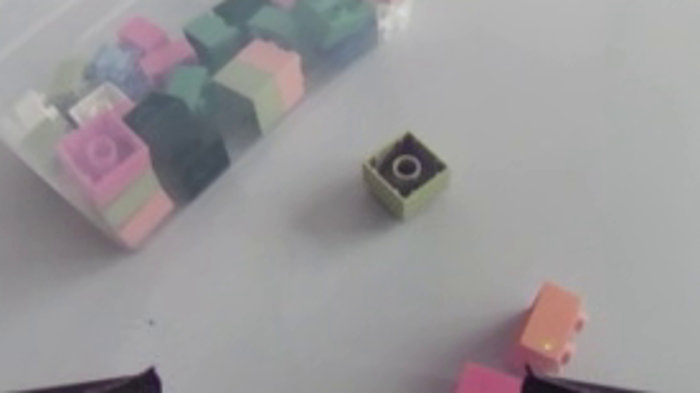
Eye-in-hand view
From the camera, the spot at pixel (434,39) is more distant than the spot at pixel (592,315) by ten centimetres.
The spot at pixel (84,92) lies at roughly twenty centimetres from the camera.
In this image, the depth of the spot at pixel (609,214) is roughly twenty-eight centimetres.
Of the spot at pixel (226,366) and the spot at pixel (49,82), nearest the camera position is the spot at pixel (49,82).
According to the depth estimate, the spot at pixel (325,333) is twenty-six centimetres from the camera.
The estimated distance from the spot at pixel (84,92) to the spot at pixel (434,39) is twenty-three centimetres.
